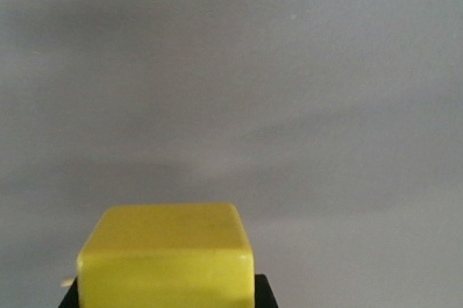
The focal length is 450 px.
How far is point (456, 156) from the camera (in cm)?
21.5
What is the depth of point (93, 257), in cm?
12.5
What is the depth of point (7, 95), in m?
0.21
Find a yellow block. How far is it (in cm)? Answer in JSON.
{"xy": [164, 270], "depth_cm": 12.5}
